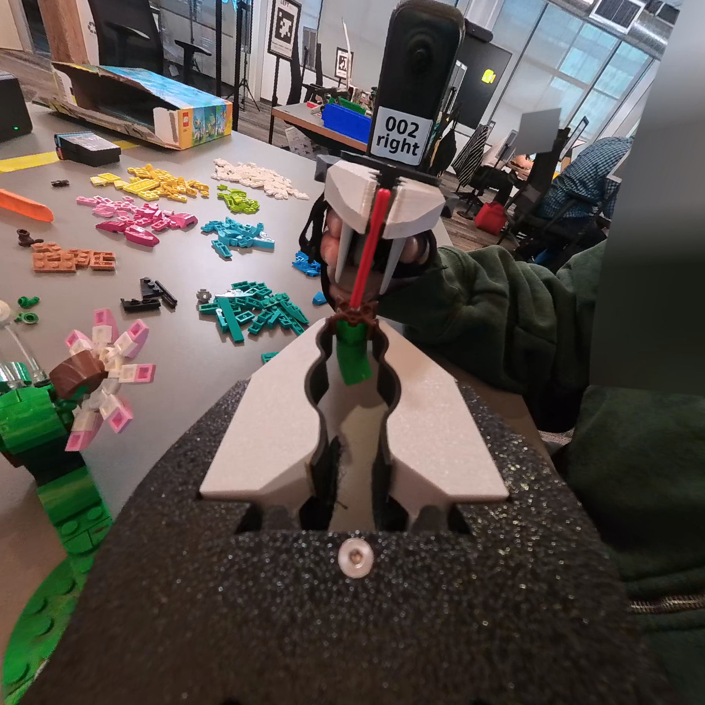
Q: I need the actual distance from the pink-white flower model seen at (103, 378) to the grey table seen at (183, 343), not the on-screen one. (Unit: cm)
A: ~9.5cm
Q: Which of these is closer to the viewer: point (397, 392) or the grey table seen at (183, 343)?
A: point (397, 392)
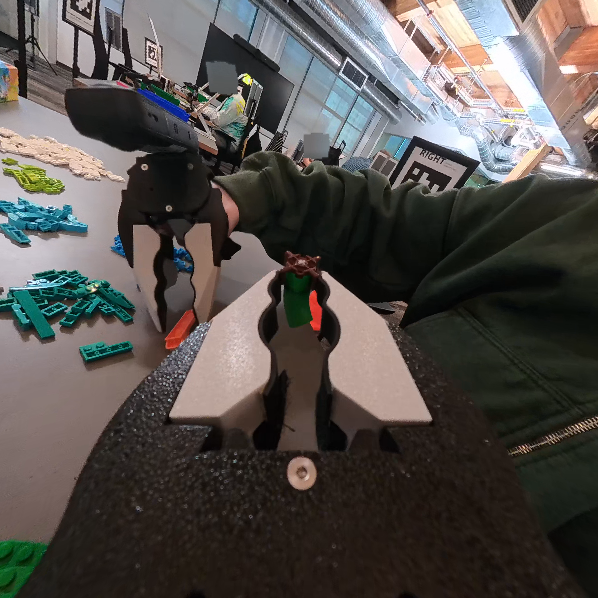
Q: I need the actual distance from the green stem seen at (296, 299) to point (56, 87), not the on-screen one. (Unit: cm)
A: ~551.7cm
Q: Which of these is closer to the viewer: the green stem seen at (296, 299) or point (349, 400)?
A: point (349, 400)
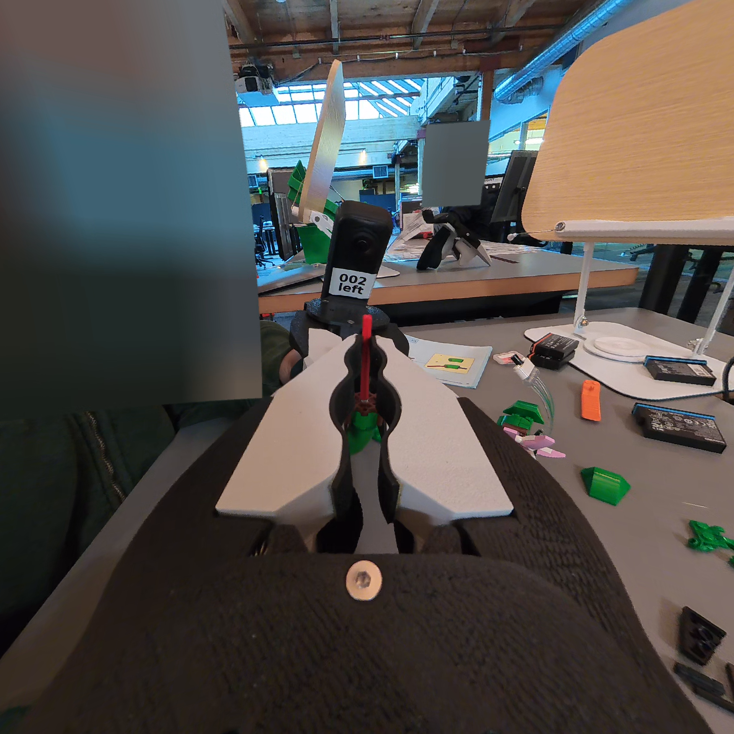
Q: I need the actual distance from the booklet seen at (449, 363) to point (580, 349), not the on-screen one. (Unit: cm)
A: ~19.1cm
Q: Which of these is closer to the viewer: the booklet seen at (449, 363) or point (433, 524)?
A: point (433, 524)
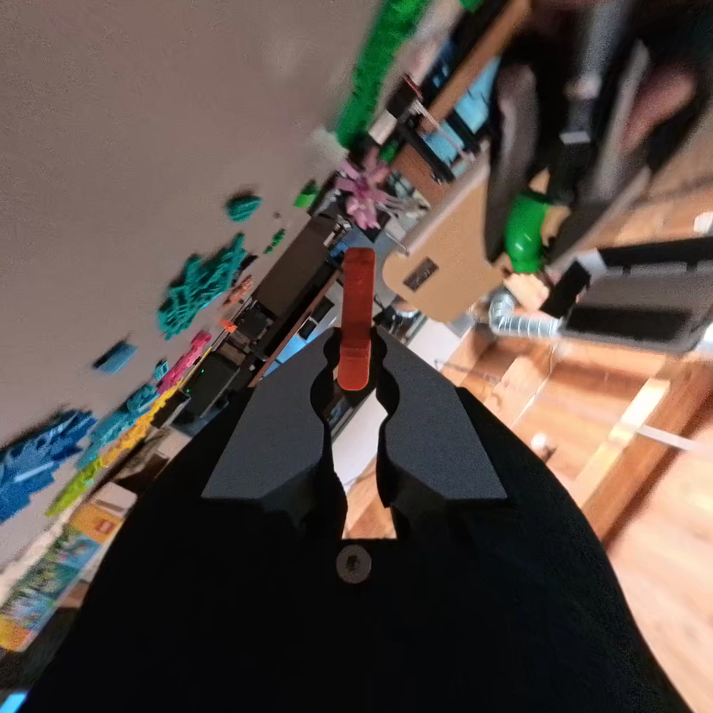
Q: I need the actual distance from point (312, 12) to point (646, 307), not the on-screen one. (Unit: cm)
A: ~85.2cm
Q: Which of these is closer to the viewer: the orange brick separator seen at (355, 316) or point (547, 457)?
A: the orange brick separator seen at (355, 316)
